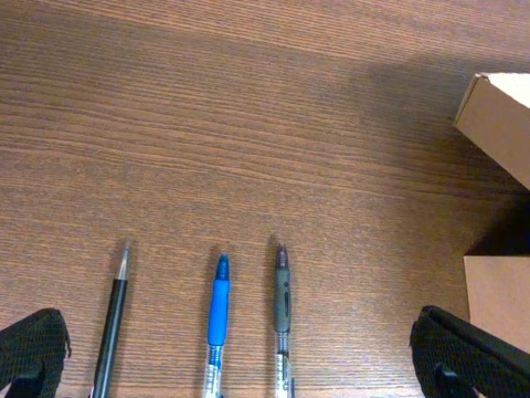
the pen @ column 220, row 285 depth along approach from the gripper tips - 11.3 centimeters
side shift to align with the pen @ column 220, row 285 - left 1.6 centimeters
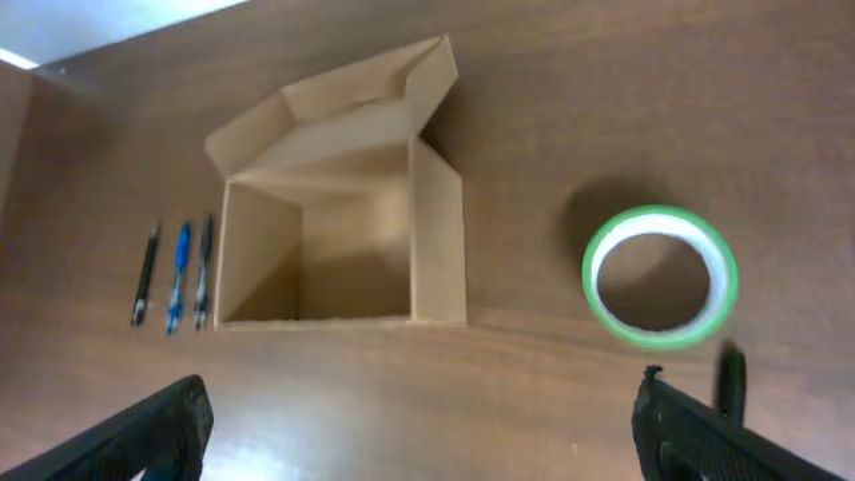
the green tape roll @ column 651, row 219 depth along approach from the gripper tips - 20.1 centimeters
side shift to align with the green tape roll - right 15.3 centimeters
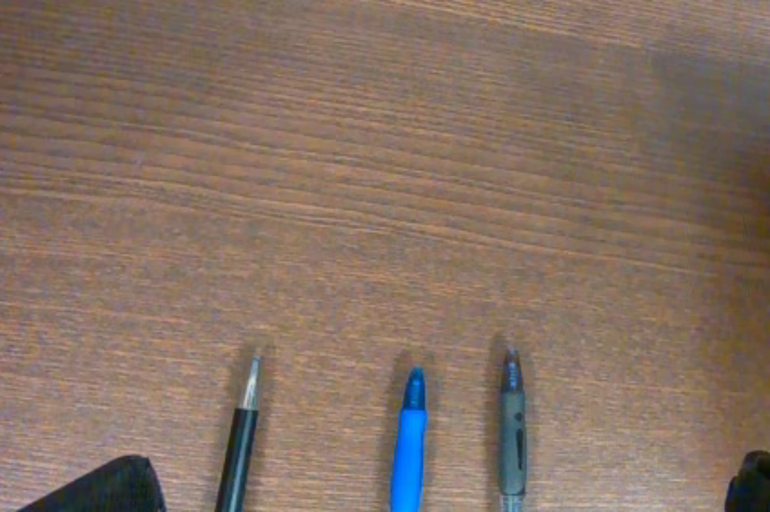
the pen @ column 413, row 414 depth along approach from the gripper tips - 11.4 centimeters
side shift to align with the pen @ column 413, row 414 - left 1.6 centimeters
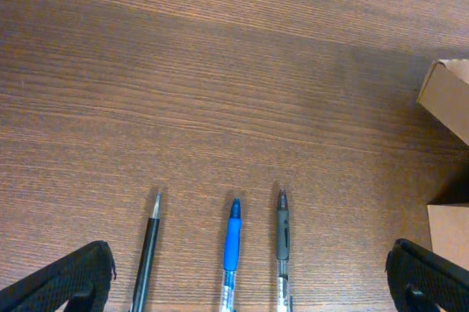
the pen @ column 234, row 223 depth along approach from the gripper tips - 11.3 centimeters
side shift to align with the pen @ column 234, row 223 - left 1.6 centimeters
